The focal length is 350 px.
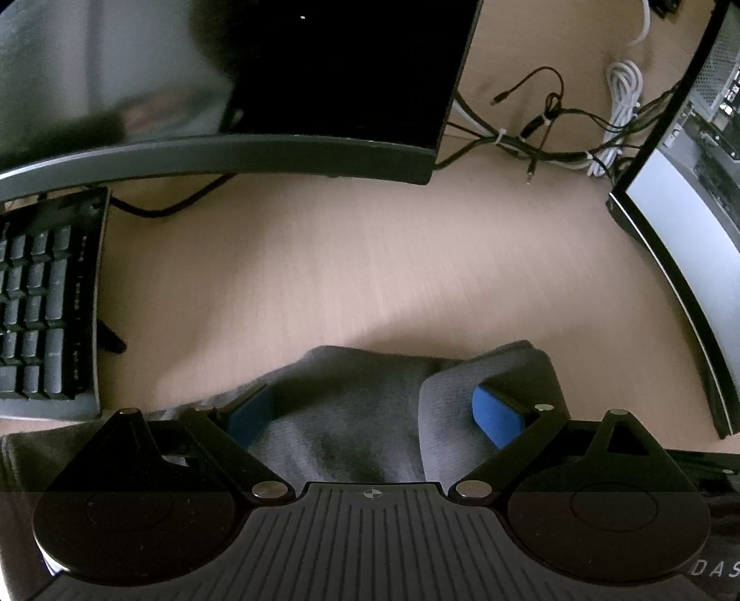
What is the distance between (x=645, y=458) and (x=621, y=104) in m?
0.455

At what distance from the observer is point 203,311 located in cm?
18.3

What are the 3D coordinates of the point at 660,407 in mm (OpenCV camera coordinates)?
(250, 87, 212)

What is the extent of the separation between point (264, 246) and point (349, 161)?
4.16 inches

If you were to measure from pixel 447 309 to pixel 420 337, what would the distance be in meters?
0.030

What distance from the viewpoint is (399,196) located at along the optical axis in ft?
0.896

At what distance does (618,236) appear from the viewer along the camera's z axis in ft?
1.105

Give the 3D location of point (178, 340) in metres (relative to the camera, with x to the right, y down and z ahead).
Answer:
(-0.106, 0.019, 0.170)

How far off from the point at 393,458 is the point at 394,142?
0.137 m

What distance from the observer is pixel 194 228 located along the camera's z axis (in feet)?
0.704

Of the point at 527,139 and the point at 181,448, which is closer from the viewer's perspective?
the point at 181,448

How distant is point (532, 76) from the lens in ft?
0.920

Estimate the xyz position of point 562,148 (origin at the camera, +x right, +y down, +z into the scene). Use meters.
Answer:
(0.241, -0.199, 0.356)

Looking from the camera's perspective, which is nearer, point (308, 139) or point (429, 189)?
point (308, 139)

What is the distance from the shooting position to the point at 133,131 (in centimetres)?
10.0

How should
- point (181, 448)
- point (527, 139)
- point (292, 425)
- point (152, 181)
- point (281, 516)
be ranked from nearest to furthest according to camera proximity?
point (281, 516)
point (181, 448)
point (292, 425)
point (152, 181)
point (527, 139)

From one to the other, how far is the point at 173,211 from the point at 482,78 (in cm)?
31.0

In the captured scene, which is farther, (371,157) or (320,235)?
(320,235)

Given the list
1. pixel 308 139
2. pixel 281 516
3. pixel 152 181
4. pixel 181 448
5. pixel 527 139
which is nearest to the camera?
pixel 281 516

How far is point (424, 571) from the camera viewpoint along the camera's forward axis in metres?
0.041

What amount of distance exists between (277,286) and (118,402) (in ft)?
0.382

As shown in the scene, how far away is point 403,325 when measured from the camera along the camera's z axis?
206 mm

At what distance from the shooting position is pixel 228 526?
0.161 feet
